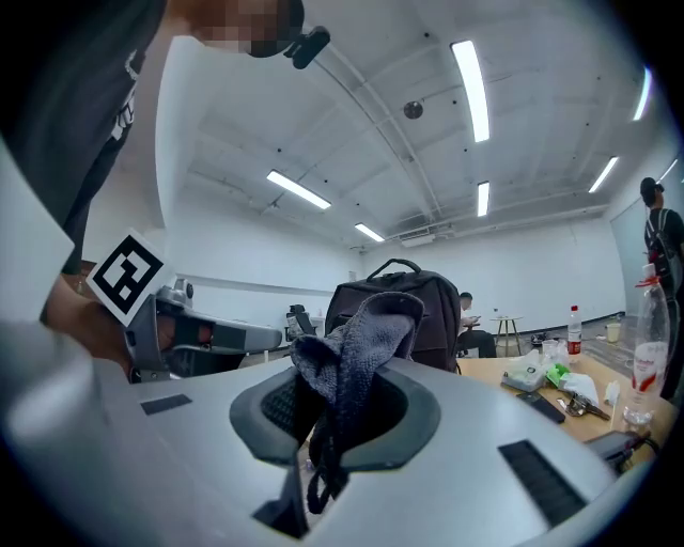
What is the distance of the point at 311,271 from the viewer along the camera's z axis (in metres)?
4.319

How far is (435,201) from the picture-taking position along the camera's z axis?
334.9cm

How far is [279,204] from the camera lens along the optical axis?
3419 millimetres

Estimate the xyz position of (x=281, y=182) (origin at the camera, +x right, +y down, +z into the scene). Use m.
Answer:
(-0.862, -1.347, 2.197)

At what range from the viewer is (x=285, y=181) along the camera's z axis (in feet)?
7.189

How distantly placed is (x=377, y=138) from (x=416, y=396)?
290.1 cm

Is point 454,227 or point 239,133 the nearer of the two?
point 239,133

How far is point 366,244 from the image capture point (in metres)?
5.506

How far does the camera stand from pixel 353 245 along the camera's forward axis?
5415 millimetres

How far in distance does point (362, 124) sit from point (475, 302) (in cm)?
459.5

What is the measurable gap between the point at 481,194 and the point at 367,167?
216.9 cm

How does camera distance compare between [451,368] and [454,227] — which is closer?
[451,368]

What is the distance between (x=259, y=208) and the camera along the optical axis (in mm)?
3281

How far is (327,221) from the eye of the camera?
14.342 feet

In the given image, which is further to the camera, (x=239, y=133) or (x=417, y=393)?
(x=239, y=133)

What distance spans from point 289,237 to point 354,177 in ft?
6.823

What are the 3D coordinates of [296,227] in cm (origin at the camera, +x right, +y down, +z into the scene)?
(-110.5, -115.8, 410.0)

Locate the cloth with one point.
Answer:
(353,343)
